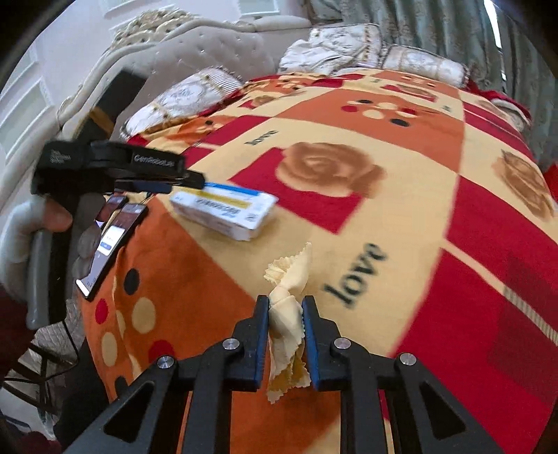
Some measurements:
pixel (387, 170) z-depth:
20.6 cm
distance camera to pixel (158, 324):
15.6 cm
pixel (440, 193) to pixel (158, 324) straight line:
29.6 cm
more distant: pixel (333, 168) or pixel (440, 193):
pixel (333, 168)
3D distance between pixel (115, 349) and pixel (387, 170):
33.8 cm
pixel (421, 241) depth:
14.8 cm
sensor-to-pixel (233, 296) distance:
15.8 cm
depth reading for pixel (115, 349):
14.5 cm
